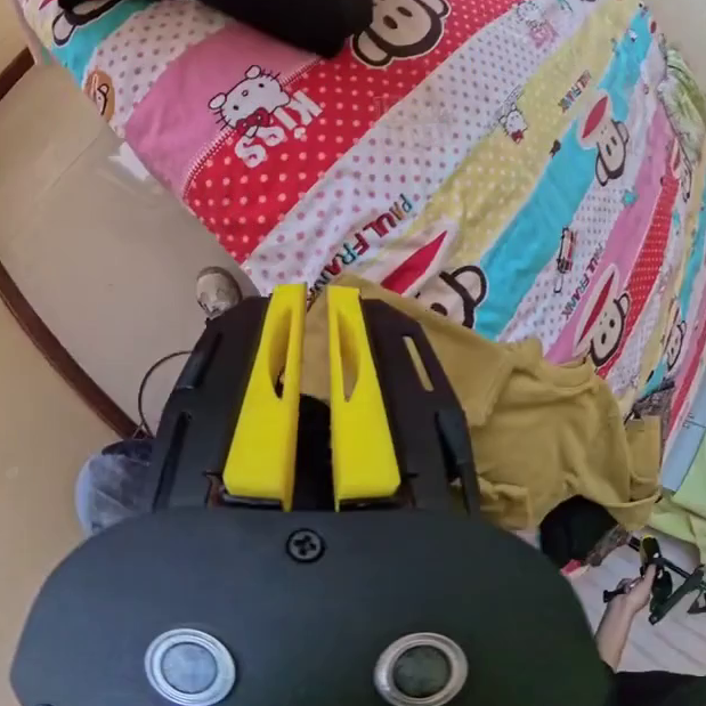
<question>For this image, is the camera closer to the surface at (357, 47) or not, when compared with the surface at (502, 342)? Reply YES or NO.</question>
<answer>YES</answer>
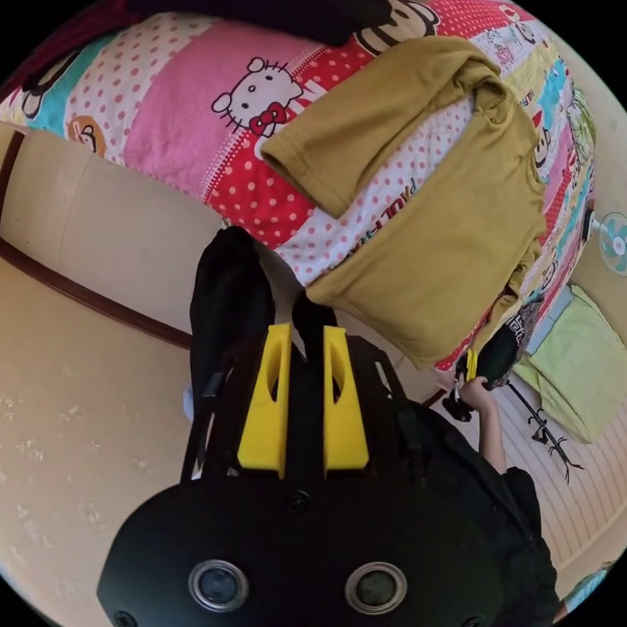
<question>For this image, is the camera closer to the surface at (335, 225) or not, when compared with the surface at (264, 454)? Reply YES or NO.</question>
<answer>NO</answer>
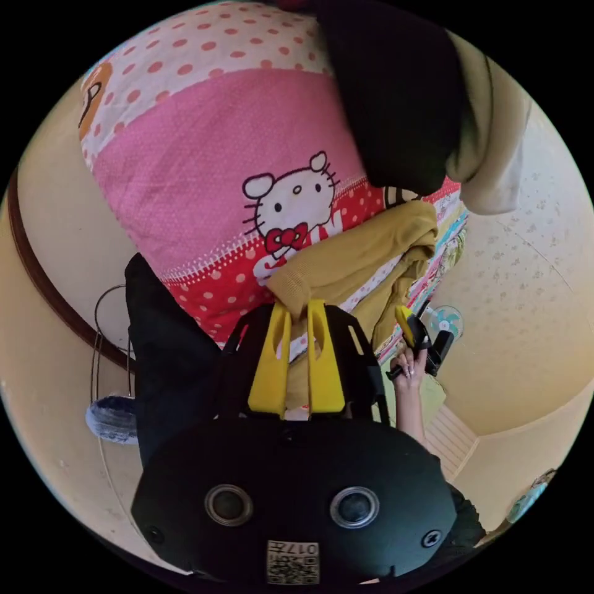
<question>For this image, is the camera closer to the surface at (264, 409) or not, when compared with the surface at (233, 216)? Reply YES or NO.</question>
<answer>YES</answer>
